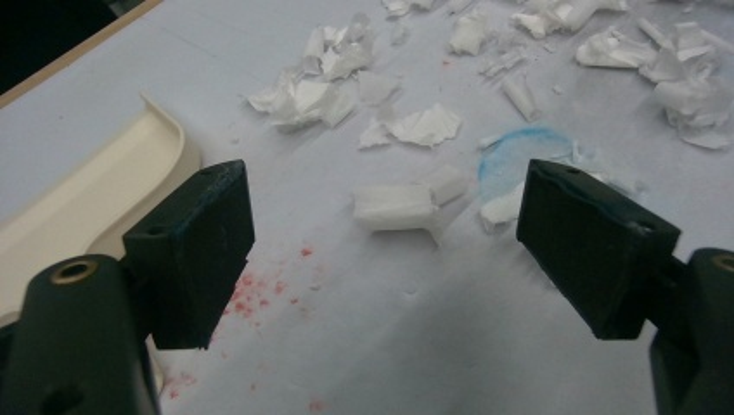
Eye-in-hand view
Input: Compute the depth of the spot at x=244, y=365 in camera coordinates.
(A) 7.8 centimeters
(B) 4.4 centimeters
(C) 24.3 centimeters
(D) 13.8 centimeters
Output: (D)
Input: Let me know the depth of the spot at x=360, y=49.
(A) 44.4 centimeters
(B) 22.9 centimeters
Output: (B)
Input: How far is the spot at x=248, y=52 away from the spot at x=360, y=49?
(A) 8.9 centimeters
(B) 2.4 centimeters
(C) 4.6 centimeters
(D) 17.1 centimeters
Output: (A)
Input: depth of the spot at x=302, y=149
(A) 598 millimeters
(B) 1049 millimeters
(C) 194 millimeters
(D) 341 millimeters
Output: (C)
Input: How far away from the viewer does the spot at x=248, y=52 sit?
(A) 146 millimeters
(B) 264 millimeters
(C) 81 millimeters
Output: (B)
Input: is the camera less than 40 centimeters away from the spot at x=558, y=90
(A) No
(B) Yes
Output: (B)
